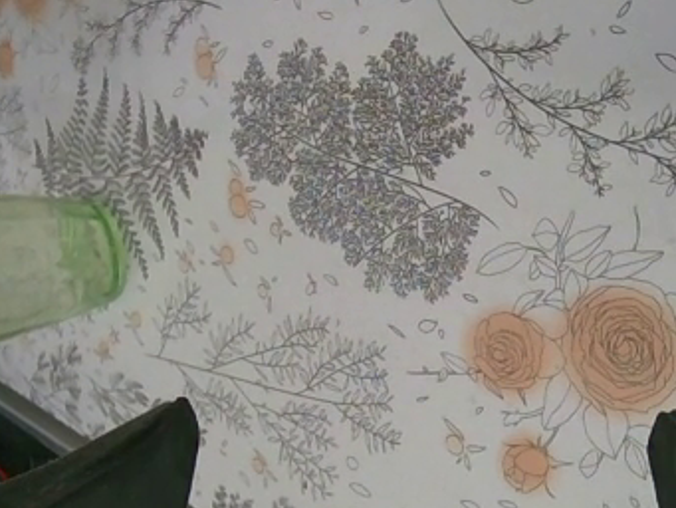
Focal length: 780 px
Work out how far the spot at pixel x=407, y=36 is from the camera's viewpoint.
[a] 6.3 inches
[b] 3.7 inches
[c] 10.5 inches
[d] 17.5 inches
[c] 10.5 inches
I'm trying to tell which is farther from the camera, the spot at pixel x=221, y=20 or the spot at pixel x=377, y=129.
[a] the spot at pixel x=377, y=129
[b] the spot at pixel x=221, y=20
[b] the spot at pixel x=221, y=20
Looking at this photo, what's the depth of the spot at pixel x=498, y=292?
[a] 2.3 inches
[b] 9.9 inches
[c] 1.1 inches
[d] 4.8 inches
[b] 9.9 inches
Is the spot at pixel x=324, y=260 in excess of 20 inches from the lens?
[a] No
[b] Yes
[a] No
Find the depth of the spot at pixel x=383, y=50.
[a] 52.3 inches
[b] 18.2 inches
[c] 10.8 inches
[d] 30.9 inches
[c] 10.8 inches
Please give distance of the spot at pixel x=407, y=36 from the spot at pixel x=443, y=487.
[a] 9.2 inches
[b] 6.3 inches
[c] 13.5 inches
[d] 19.7 inches
[b] 6.3 inches
Could you estimate how far the spot at pixel x=443, y=487 is from the camera?
[a] 20.8 inches
[b] 5.8 inches
[c] 39.3 inches
[d] 11.0 inches
[d] 11.0 inches
